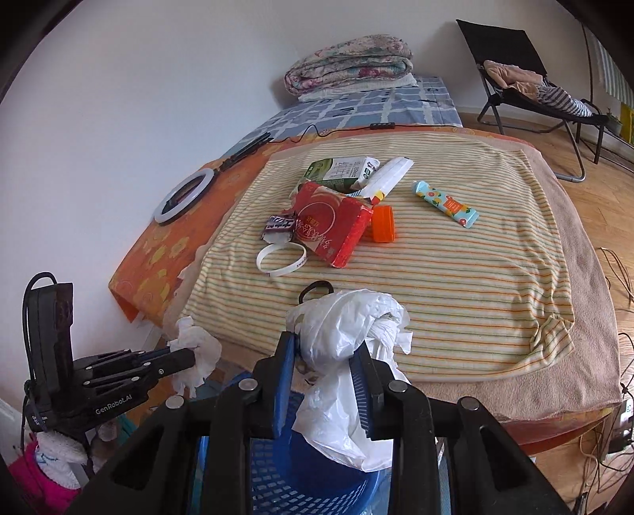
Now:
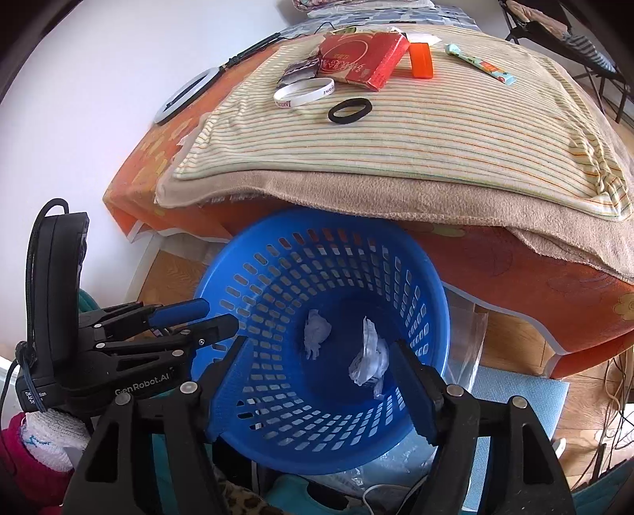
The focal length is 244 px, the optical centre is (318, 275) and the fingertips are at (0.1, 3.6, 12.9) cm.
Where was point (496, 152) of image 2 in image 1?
[431, 341]
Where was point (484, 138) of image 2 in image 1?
[424, 325]
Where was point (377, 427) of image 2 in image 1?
[345, 509]
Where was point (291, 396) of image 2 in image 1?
[280, 484]
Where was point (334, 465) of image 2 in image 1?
out of view
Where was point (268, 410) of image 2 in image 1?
[262, 496]
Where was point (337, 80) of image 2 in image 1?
[309, 249]
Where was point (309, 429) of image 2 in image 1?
[293, 510]
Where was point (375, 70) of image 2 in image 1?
[338, 252]
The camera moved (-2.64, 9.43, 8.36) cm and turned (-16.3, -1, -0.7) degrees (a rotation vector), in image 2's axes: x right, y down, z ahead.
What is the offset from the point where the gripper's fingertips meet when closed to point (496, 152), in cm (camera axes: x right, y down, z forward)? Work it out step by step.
Match in image 1: (431, 341)
Lens distortion: too large to triangulate
Depth ≈ 12.8 cm
Right of the camera ≈ 13.2 cm
Down from the camera ≈ -9.1 cm
Offset = (right, down, depth) - fingertips = (13.2, -9.1, 12.8) - (0.1, 3.6, 12.9) = (13.1, -12.7, -0.1) cm
Between the fingers? no
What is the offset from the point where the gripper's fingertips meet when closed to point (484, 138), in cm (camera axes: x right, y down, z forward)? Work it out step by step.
Match in image 1: (424, 325)
Lens distortion: too large to triangulate
Depth ≈ 13.5 cm
Right of the camera ≈ 12.9 cm
Down from the camera ≈ -10.7 cm
Offset = (right, down, depth) - fingertips = (12.9, -10.7, 13.5) - (0.1, 3.6, 12.9) = (12.8, -14.3, 0.6) cm
Between the fingers? no
